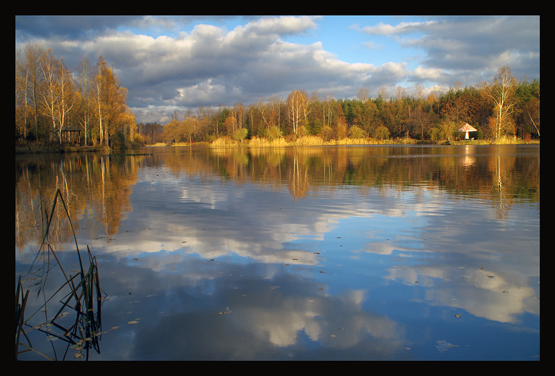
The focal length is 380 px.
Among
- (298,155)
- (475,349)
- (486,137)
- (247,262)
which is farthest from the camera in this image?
(486,137)

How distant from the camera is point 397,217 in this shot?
8.15m

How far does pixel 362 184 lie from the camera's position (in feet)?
44.7

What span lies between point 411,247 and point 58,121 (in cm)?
5270

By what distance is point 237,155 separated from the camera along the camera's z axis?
36.7 m

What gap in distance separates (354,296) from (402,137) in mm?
80809

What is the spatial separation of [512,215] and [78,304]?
27.5 feet

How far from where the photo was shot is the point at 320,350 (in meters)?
3.23

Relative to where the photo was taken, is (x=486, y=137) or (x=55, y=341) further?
(x=486, y=137)

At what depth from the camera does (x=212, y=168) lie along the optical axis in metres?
22.5

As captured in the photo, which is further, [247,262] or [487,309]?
[247,262]

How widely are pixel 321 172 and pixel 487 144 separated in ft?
151

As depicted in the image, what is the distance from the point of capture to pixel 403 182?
13.9 meters

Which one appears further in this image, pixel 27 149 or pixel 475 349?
pixel 27 149

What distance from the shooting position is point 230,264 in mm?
5348

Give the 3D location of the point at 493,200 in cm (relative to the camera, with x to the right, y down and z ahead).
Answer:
(580, 32, 1007)

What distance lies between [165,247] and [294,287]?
2.72 m

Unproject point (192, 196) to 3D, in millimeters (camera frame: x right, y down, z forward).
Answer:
(-2664, 257, 11844)

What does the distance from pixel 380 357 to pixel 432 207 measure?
6862 mm

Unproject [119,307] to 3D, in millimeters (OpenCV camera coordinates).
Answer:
(-1703, 1288, 4043)

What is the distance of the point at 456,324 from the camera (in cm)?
361

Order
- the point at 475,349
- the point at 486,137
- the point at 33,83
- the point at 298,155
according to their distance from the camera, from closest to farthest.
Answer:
the point at 475,349, the point at 298,155, the point at 33,83, the point at 486,137

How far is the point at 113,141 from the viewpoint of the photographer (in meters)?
52.7
